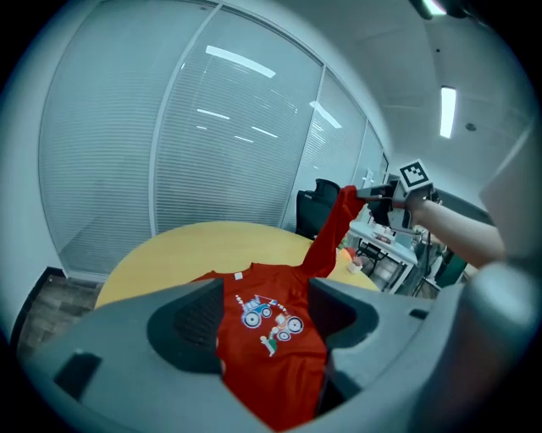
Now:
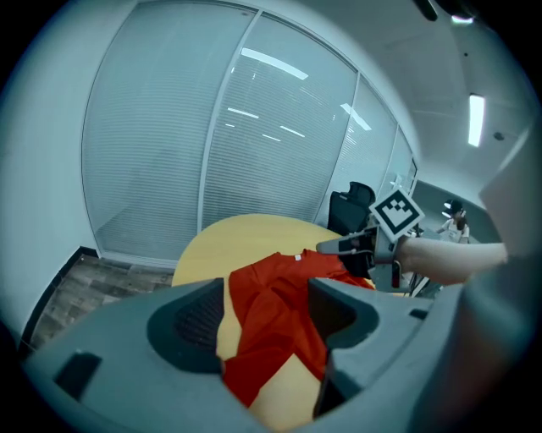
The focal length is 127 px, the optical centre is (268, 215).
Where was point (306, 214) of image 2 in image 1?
[272, 218]
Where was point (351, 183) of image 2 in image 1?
[317, 181]
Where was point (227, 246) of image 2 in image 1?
[161, 264]
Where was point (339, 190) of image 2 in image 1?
[304, 189]
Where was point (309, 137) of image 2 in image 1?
[270, 134]
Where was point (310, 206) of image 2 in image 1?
[276, 209]
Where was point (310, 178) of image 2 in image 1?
[274, 178]
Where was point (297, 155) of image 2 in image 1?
[257, 154]
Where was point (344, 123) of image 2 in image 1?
[307, 117]
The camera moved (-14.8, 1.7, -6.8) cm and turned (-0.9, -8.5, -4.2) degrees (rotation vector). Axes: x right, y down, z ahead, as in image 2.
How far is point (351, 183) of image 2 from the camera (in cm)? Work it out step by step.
Same point in image 1: (317, 181)
Lens distortion: too large to triangulate
Depth by eye ≈ 102.3 cm
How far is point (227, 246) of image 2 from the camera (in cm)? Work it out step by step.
Same point in image 1: (161, 264)
Lens distortion: too large to triangulate
Depth by eye ≈ 42.6 cm
